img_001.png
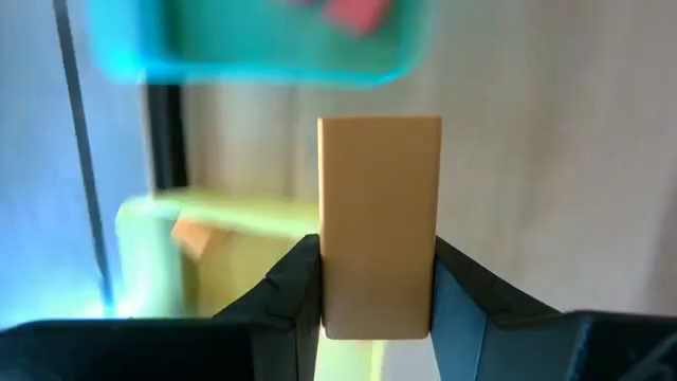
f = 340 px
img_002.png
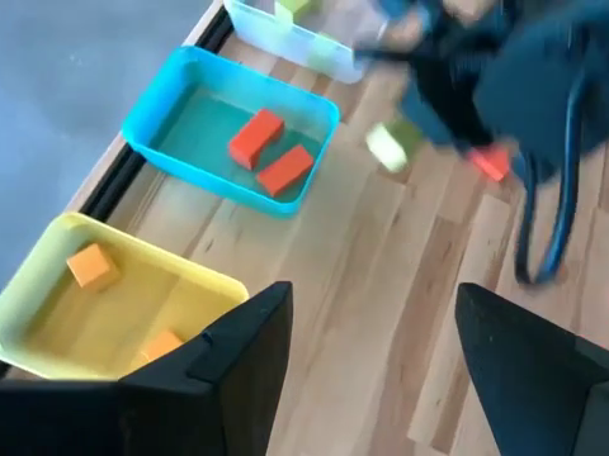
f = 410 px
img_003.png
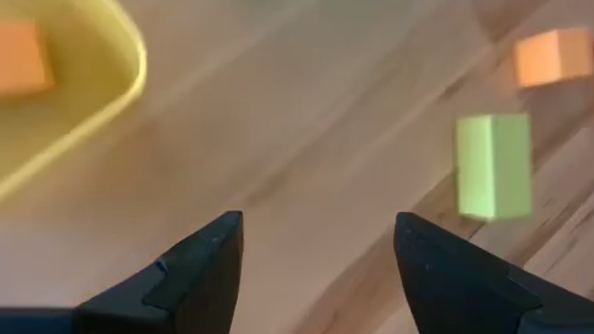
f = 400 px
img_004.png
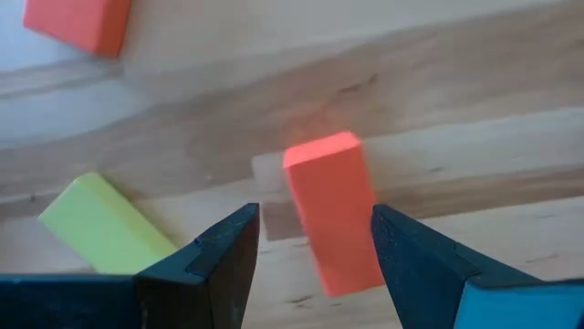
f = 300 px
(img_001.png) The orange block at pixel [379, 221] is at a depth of 8.4 centimeters.
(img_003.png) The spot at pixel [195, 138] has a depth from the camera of 20.9 centimeters.
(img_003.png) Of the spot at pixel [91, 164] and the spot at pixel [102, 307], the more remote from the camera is the spot at pixel [91, 164].
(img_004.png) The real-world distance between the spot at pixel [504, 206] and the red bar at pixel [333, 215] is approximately 9.2 centimeters.
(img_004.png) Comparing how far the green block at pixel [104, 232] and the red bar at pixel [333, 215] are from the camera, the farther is the green block.
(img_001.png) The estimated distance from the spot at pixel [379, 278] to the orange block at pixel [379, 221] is 1.5 centimeters.
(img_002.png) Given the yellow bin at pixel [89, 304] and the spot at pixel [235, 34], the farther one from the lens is the spot at pixel [235, 34].
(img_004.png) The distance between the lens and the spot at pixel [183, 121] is 13.4 centimeters.
